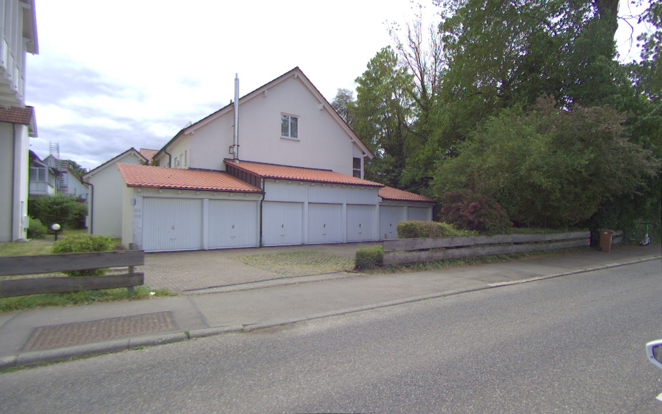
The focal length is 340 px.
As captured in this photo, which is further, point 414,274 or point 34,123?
point 34,123

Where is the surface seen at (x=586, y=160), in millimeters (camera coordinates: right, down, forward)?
(9462, -1769, 12705)

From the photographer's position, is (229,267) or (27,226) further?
(27,226)

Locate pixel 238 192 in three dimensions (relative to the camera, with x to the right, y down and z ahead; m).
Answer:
(-4.33, -0.73, 15.37)

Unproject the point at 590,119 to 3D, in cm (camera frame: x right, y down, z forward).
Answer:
(819, -275, 1082)

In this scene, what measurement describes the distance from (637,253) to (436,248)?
874 centimetres

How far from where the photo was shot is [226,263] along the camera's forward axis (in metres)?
9.91

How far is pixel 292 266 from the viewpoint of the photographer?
9.48 metres

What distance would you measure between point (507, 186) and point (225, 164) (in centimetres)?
1475

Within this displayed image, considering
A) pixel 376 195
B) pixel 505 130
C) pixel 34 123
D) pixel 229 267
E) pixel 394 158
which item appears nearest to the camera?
pixel 229 267

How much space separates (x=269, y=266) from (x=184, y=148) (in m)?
12.8

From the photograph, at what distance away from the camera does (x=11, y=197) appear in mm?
19548

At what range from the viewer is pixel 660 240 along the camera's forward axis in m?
18.4

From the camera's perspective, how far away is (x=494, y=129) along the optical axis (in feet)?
38.4

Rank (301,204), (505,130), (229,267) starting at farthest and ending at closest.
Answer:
(301,204) → (505,130) → (229,267)

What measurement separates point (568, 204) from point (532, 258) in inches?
175

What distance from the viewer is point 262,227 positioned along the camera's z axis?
53.3ft

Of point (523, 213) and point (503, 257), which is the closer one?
point (503, 257)

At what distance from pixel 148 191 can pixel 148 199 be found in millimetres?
346

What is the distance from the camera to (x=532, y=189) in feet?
47.8

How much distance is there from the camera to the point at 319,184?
17.9 m

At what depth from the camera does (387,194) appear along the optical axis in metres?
20.4

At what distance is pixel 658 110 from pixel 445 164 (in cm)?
1070
